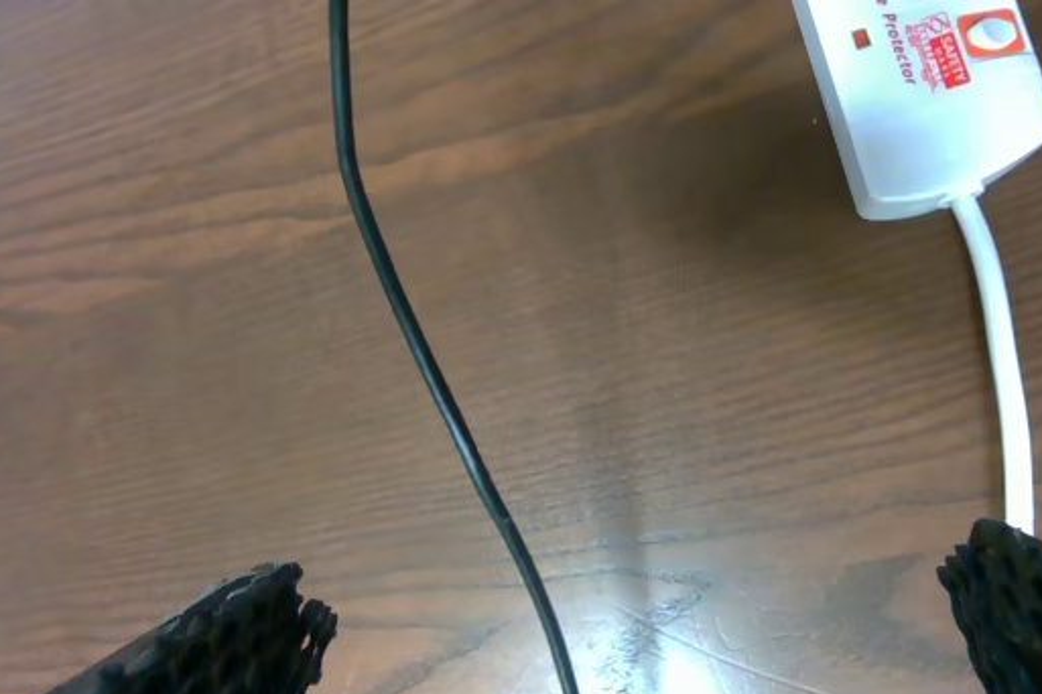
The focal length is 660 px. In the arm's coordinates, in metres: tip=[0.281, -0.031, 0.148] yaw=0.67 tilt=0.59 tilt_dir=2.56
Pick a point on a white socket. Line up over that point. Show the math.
White socket: pixel (929, 92)
Where the gripper would land: (690, 507)
Error right in the image ≈ 0.084 m
Error up in the image ≈ 0.139 m
Image right, in the arm's axes = (cos(yaw), sin(yaw)) = (cos(0.67), sin(0.67)) = (0.784, 0.621)
Image up, in the arm's axes = (-sin(yaw), cos(yaw)) = (-0.621, 0.784)
Move = error right × image right + error up × image up = 0.084 × (0.784, 0.621) + 0.139 × (-0.621, 0.784) = (-0.020, 0.161) m
New position = tip + move = (0.281, -0.031) + (-0.020, 0.161) = (0.261, 0.130) m
Distance to move = √((-0.020)² + 0.161²) = 0.162 m
Already lined up (within 0.02 m)? 0.162 ≥ 0.02, so no
